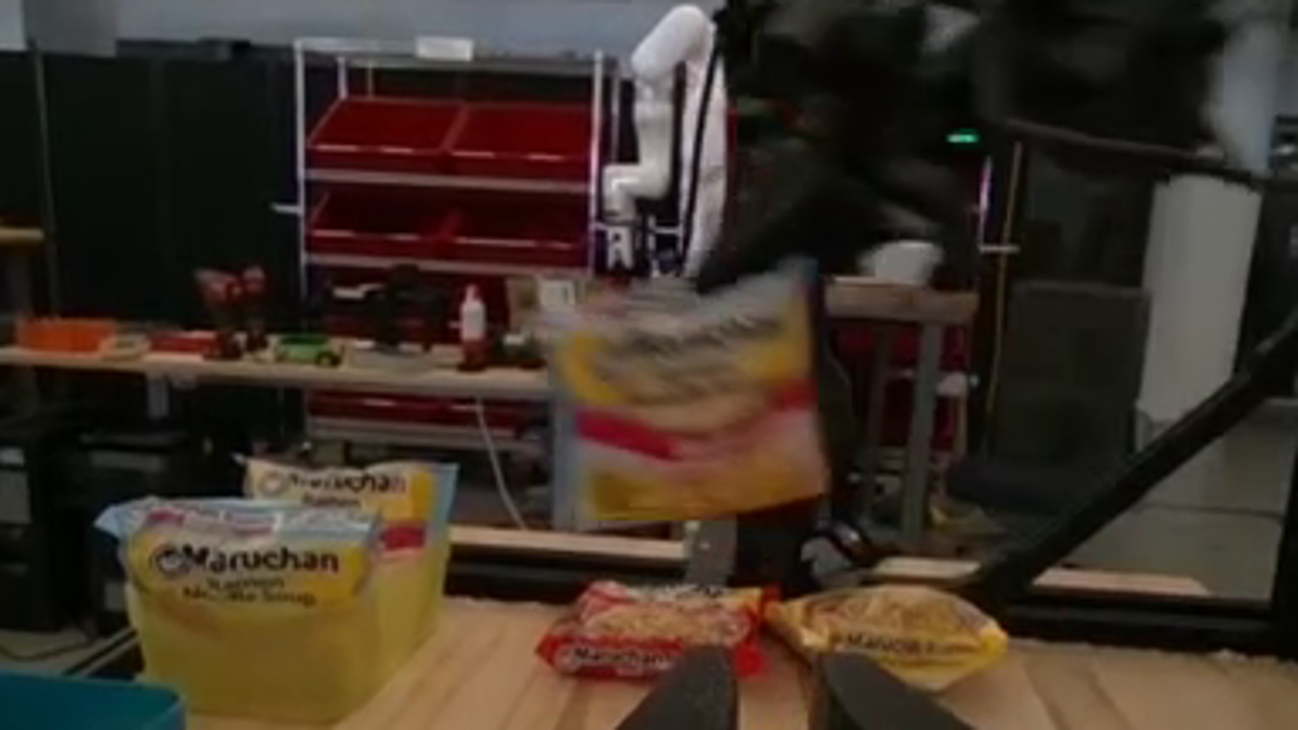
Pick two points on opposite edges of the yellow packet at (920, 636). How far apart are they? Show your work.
Physical span ~ 12.2 cm
Opposite edges: (797, 600), (995, 658)
Span in the image = sqrt((995 - 797)**2 + (658 - 600)**2) = 206 px
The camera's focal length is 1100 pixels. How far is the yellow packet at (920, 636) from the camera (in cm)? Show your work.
Depth = focal length * physical span / span in the image = 1100 * 12.2 / 206 = 65.1 cm
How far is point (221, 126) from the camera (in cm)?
419.4
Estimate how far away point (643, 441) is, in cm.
55.5
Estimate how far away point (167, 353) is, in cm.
319.1
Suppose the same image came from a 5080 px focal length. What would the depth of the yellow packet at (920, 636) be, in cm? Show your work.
Depth = focal length * physical span / span in the image = 5080 * 12.2 / 206 = 300.9 cm
